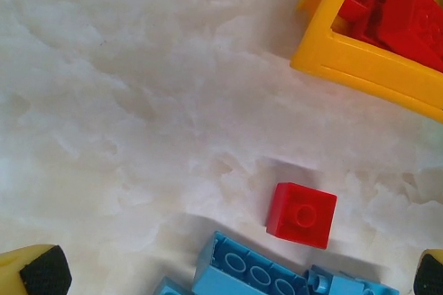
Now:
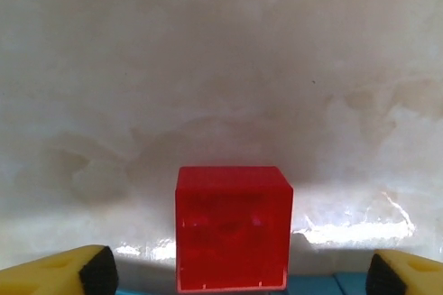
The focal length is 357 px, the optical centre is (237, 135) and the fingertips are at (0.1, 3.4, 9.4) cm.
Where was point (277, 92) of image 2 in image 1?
[325, 161]
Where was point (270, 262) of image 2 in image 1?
[320, 235]
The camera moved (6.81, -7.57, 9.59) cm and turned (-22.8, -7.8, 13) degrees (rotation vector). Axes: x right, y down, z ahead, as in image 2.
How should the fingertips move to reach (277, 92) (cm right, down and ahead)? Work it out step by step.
Match in image 1: (325, 161)
Lens distortion: small
Without the rotation = (325, 161) rotated by (22.8, 7.8, -13) degrees = (373, -16)
Disparity in y = -16 - 92 = -108 px
Pixels from centre = -16 - 135 = -151 px
Depth = (focal length * move down - pixels from centre * move ahead) / disparity = (357 * (-7.57) - (-151) * 9.59) / (-108) = (-2702.49 - (-1448.09)) / (-108) = -1254.4 / (-108) = 11.6 cm
Right of the camera = (x - centre x) * depth / focal length = (277 - 237) * 11.6 / 357 = 1.3 cm
Down from the camera = (y - centre y) * depth / focal length = (92 - 135) * 11.6 / 357 = -1.4 cm
From the fingertips = (right, down, depth) - fingertips = (1.3, -1.4, 11.6) - (0.1, 3.4, 9.4) = (1.2, -4.8, 2.2) cm
Between the fingers? no
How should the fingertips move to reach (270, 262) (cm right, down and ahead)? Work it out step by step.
Match in image 1: (320, 235)
Lens distortion: small
Without the rotation = (320, 235) rotated by (22.8, 7.8, -13) degrees = (376, 65)
Disparity in y = 65 - 262 = -197 px
Pixels from centre = 65 - 135 = -70 px
Depth = (focal length * move down - pixels from centre * move ahead) / disparity = (357 * (-7.57) - (-70) * 9.59) / (-197) = (-2702.49 - (-671.3)) / (-197) = -2031.19 / (-197) = 10.3 cm
Right of the camera = (x - centre x) * depth / focal length = (270 - 237) * 10.3 / 357 = 1.0 cm
Down from the camera = (y - centre y) * depth / focal length = (262 - 135) * 10.3 / 357 = 3.7 cm
From the fingertips = (right, down, depth) - fingertips = (1.0, 3.7, 10.3) - (0.1, 3.4, 9.4) = (0.9, 0.3, 0.9) cm
Between the fingers? maybe
